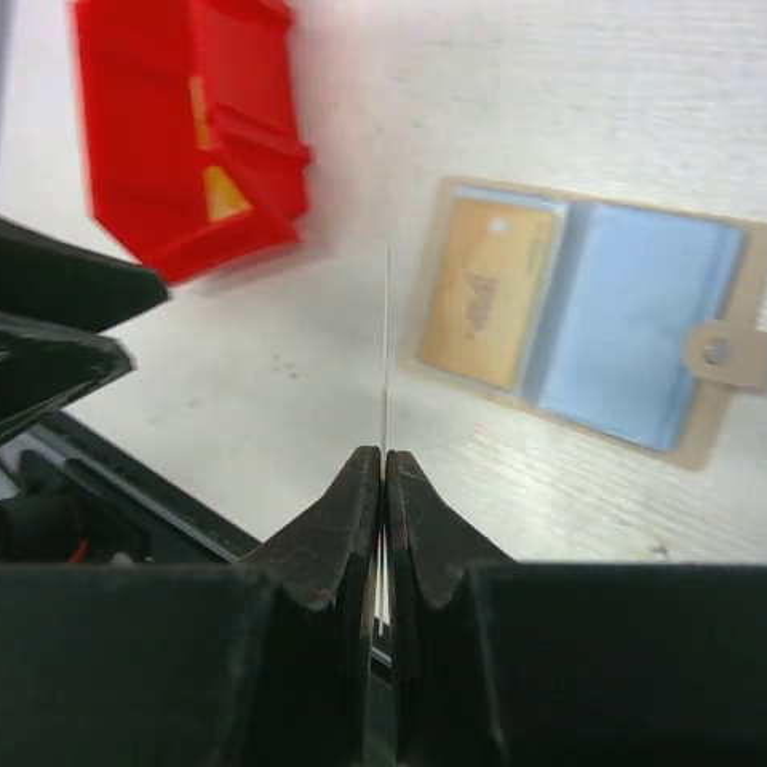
(1) To keep a napkin apart from the card holder at (x=595, y=315), which side of the photo, left or right, should it be placed on?
Solution: left
(2) Suppose you set the card holder at (x=595, y=315) and the gold credit card at (x=496, y=254) one over the other. Which one could be fully concealed beneath the other, the card holder at (x=595, y=315) or the gold credit card at (x=496, y=254)?
Solution: the gold credit card
(3) Would a computed width ratio of the gold credit card at (x=496, y=254) over the card holder at (x=595, y=315) below one be a mistake?
Solution: no
(4) Pulling the card holder at (x=595, y=315) toward the side edge of the photo it's farthest from: left or right?
Solution: left
(5) Would turning the camera right reduce the error in centring the red plastic bin at (x=144, y=56)?
Solution: no
